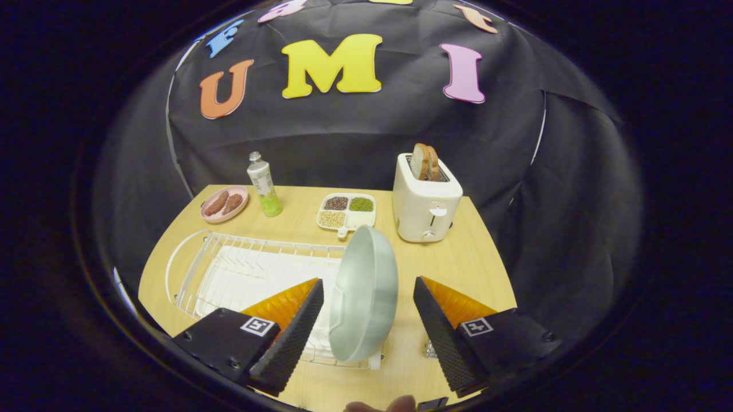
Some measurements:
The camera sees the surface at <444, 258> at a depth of 16.3 in.
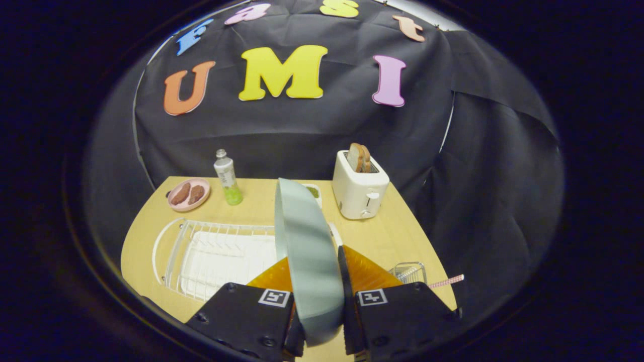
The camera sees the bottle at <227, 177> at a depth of 17.5 in.
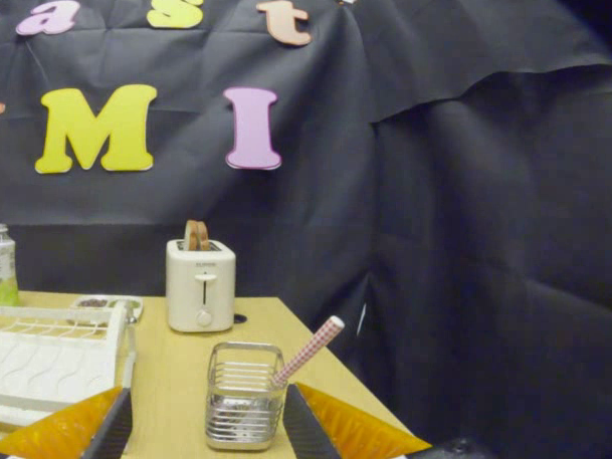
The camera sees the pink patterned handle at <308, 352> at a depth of 10.5 in.
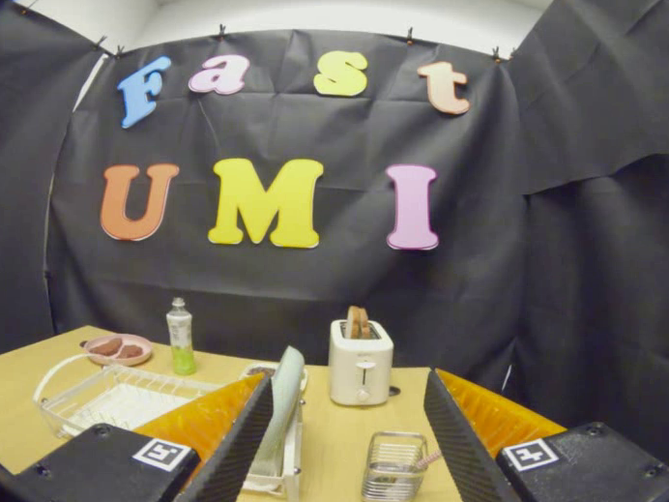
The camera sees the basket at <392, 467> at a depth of 11.5 in.
